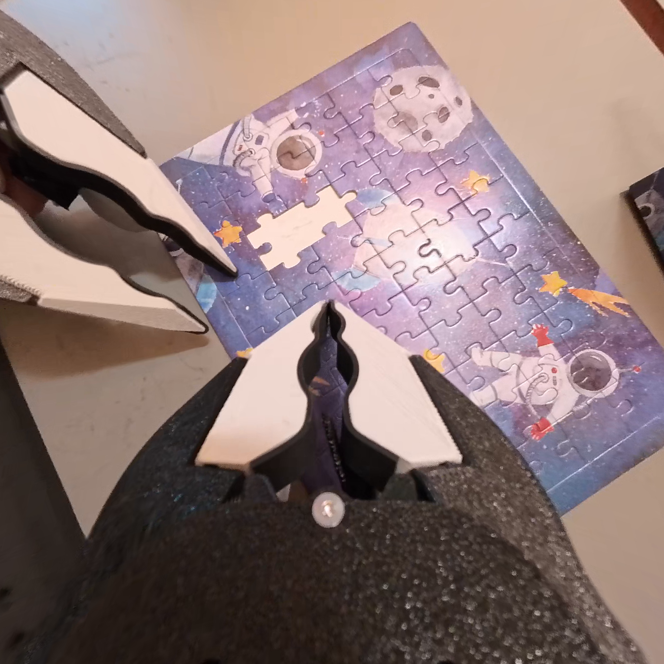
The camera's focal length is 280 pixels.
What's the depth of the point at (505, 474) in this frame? 0.061m
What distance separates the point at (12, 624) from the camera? 0.133m
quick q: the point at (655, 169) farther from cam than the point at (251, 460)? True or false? true
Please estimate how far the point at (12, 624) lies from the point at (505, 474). 0.231m
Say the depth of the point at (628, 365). 0.162m
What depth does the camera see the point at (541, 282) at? 0.168m
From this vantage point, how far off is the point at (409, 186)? 0.176m
